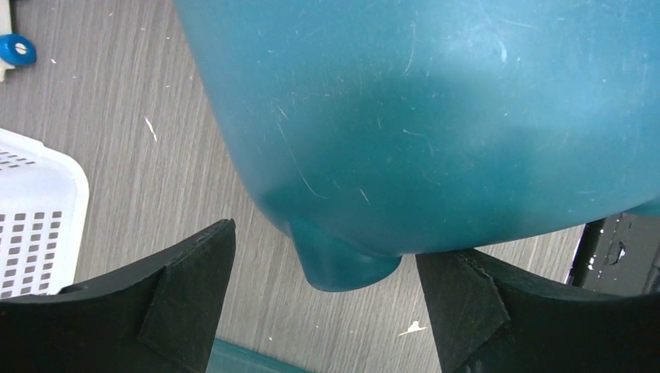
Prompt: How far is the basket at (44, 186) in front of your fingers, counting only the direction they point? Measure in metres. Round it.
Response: 0.11 metres

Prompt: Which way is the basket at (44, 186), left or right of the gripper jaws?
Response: left

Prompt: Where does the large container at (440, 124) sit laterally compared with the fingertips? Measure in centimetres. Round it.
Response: right: 3 centimetres

